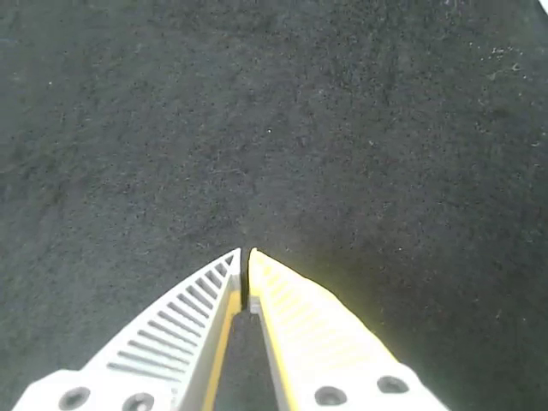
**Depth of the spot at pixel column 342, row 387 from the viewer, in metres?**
About 0.073 metres from the camera.

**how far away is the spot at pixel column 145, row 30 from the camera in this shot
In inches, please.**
7.4 inches.

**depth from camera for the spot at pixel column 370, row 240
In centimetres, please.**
Maybe 16.6 centimetres.

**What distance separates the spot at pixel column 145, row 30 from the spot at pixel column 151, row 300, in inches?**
Roughly 5.0 inches in a straight line.

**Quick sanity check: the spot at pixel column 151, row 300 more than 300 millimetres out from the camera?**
Nope

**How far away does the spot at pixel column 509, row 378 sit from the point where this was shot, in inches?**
It's 6.1 inches away.

